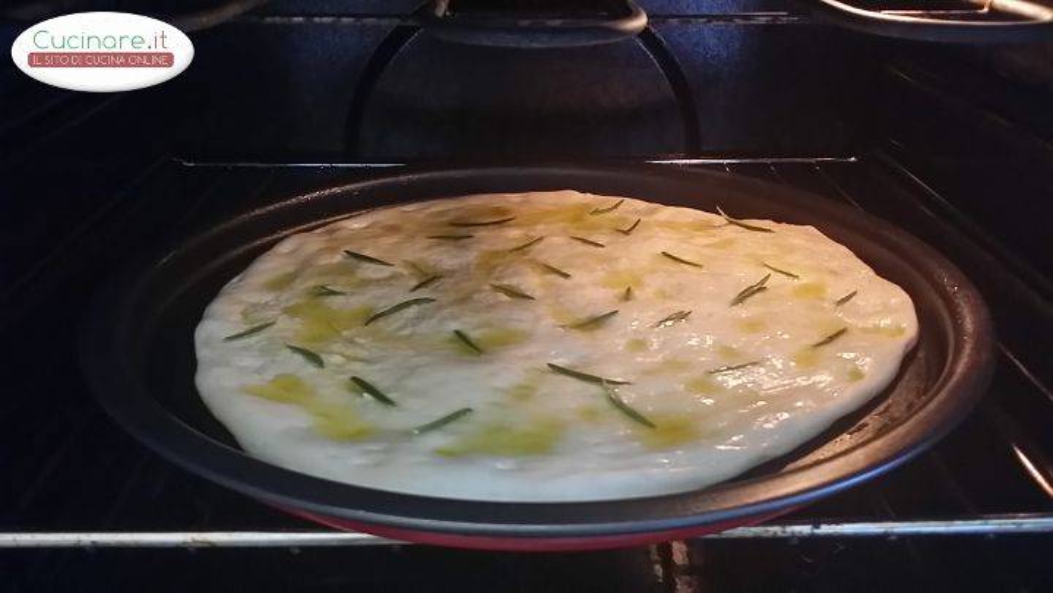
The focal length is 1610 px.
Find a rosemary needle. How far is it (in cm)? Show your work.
Pixel: (585, 375)
Edge pixels: (549, 366), (631, 384)
Span in the image = √((631 − 549)² + (384 − 366)²) = 84 px
Real span ≈ 2.9 cm
Depth = focal length × real span / span in the image = 1610 × 2.9 / 84 = 55.6 cm
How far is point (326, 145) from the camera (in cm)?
78.6
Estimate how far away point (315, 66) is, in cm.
76.6
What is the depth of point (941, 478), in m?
0.57
